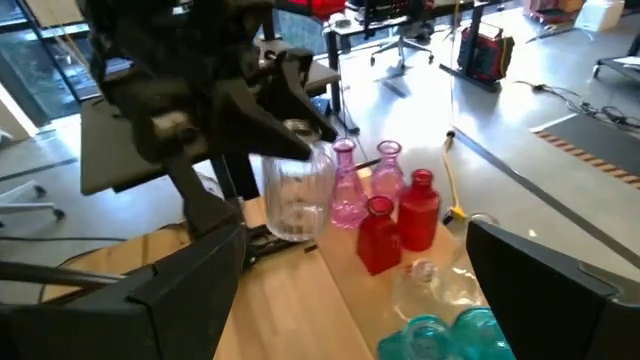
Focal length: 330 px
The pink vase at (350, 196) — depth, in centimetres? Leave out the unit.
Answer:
51.5
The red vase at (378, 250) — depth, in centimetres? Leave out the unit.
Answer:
44.5
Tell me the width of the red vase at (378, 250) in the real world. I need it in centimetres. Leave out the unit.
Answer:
5.6
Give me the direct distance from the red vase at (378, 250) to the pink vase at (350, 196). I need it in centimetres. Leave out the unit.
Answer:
10.5
